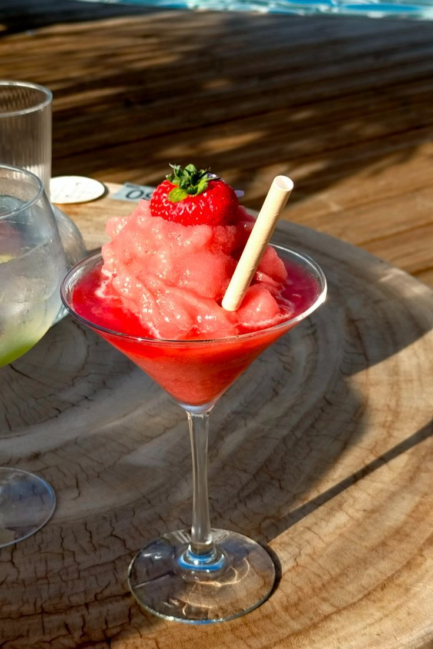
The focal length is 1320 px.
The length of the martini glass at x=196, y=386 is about 18.2 cm.
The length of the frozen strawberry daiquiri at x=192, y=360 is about 20.1 cm.
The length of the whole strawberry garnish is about 3.7 cm.
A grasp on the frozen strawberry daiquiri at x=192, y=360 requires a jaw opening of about 10.7 cm.
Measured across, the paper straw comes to 0.8 cm.
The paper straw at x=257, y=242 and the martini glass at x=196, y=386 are 9.6 cm apart.
